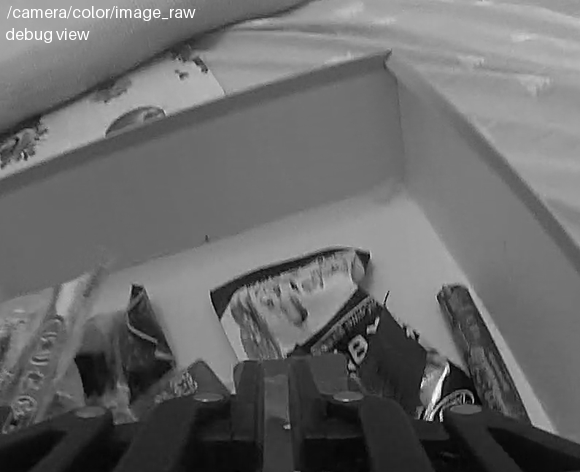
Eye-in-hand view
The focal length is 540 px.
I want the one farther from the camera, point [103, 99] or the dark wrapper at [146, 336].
Point [103, 99]

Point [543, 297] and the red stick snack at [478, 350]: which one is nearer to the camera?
Point [543, 297]

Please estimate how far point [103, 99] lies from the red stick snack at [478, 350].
About 513 mm

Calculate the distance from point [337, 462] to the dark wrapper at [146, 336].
About 232 mm

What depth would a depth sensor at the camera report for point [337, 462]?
About 92 mm

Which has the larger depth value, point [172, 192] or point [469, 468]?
Point [172, 192]

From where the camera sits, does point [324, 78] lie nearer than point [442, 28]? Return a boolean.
True

